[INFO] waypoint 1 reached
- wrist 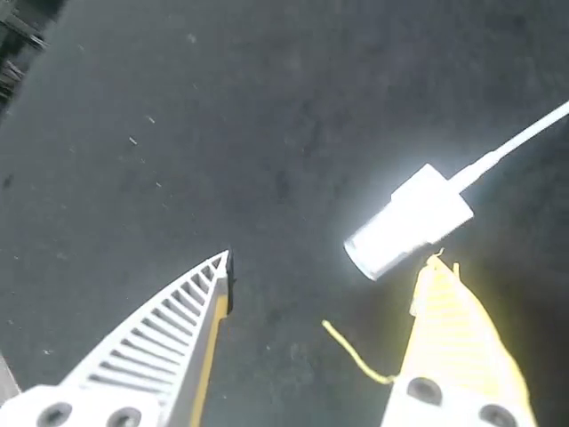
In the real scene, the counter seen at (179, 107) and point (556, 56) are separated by 196 mm, point to point.
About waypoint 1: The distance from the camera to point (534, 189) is 142 mm.
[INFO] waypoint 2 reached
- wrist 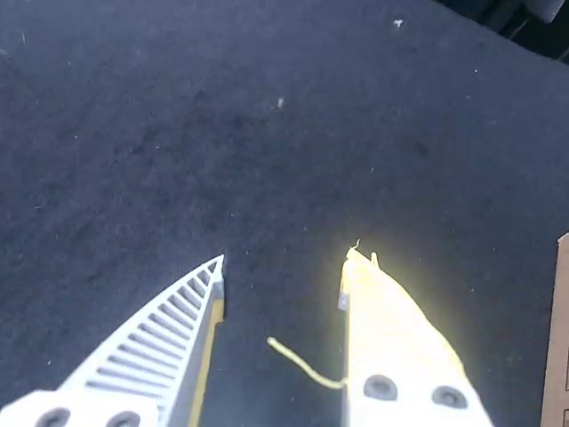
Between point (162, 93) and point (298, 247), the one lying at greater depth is point (162, 93).
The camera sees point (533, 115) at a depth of 341 mm.
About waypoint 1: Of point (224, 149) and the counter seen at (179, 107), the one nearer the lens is point (224, 149).
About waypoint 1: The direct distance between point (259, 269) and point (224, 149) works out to 73 mm.
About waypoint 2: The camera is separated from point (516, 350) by 236 mm.
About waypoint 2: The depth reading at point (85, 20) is 322 mm.
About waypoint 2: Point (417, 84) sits 339 mm from the camera.
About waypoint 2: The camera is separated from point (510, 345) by 237 mm.
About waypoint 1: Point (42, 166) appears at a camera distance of 324 mm.
